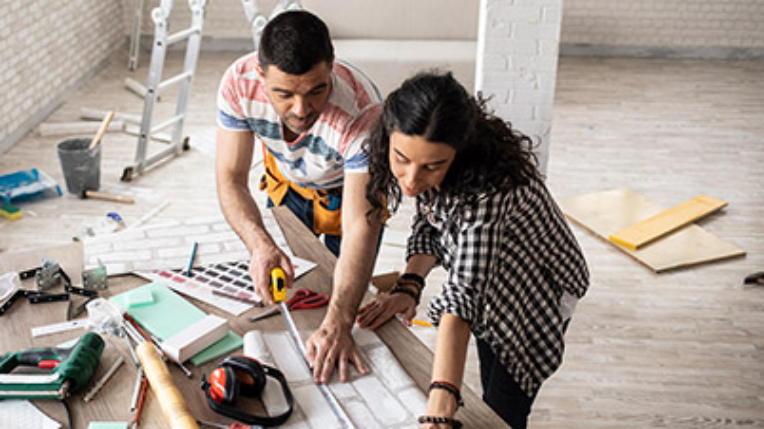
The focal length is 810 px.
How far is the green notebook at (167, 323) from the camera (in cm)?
183.3
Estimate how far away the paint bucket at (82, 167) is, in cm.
441.4
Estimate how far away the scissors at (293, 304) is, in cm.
188.4
